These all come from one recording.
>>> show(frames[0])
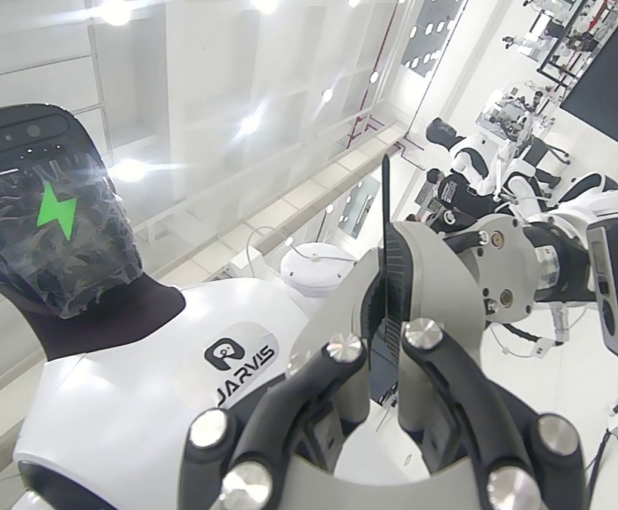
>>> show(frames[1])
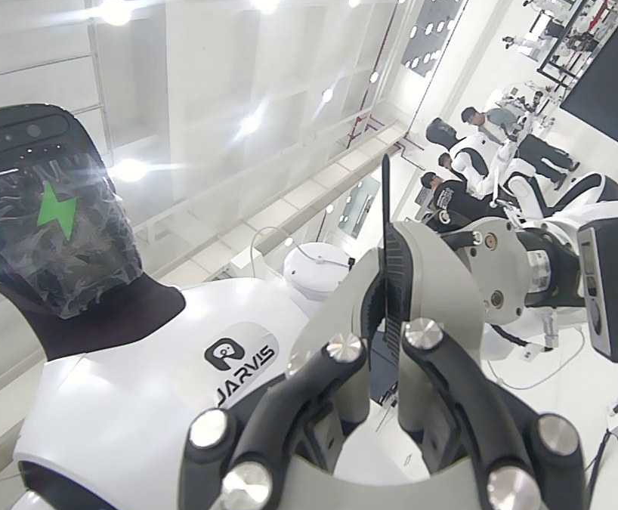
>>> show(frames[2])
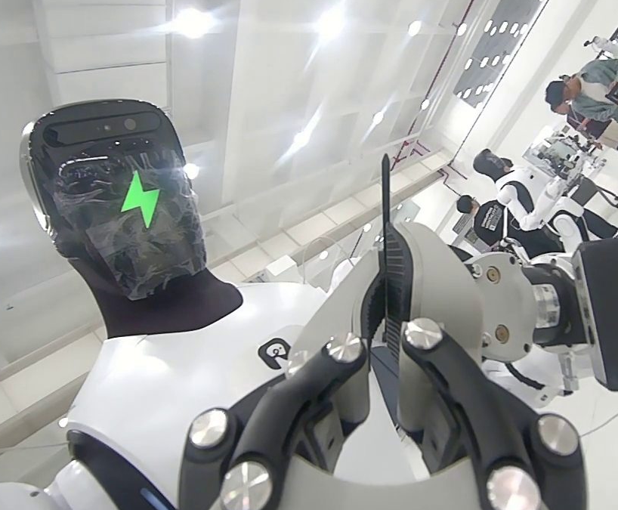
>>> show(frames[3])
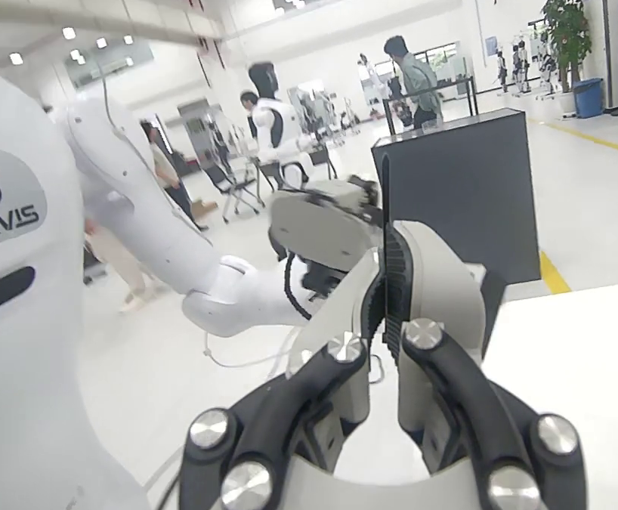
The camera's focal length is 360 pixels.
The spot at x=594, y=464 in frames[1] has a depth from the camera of 120.3 cm.
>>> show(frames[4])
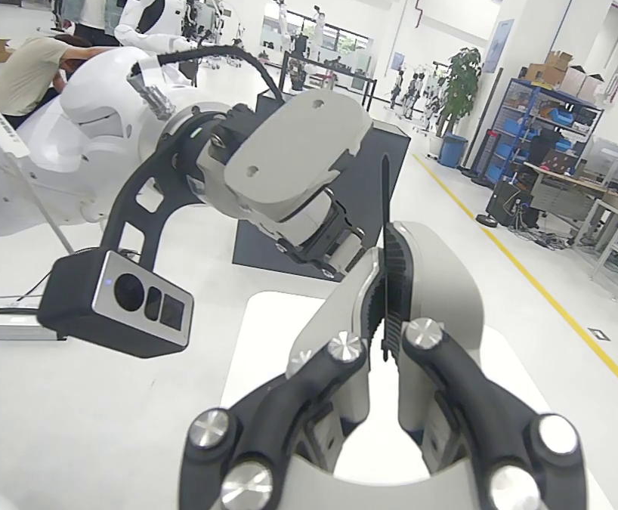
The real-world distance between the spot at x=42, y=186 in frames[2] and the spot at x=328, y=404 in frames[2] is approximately 43.4 cm.
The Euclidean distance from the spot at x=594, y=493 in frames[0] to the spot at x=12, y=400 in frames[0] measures 443.8 cm.
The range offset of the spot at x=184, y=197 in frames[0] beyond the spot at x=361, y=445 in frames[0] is 413.2 cm.
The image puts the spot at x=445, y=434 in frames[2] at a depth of 7.7 cm.
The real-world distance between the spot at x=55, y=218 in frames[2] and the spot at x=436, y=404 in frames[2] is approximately 45.0 cm.
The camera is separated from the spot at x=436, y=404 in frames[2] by 7.9 cm.
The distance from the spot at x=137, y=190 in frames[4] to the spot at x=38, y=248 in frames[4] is 204.3 cm.
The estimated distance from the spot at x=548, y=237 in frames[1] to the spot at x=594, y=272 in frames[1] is 9.3 cm.
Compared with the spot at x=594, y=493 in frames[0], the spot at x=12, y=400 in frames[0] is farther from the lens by 242.6 cm.
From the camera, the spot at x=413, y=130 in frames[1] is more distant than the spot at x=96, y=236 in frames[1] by 637.3 cm.
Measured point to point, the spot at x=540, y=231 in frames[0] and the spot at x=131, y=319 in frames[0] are 41.2 cm apart.
